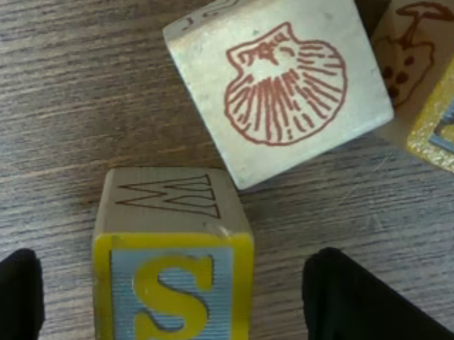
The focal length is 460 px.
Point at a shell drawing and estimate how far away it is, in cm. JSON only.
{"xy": [285, 92], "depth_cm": 7.7}
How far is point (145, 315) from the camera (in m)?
0.086
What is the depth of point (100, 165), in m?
0.110
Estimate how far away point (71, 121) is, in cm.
10.7
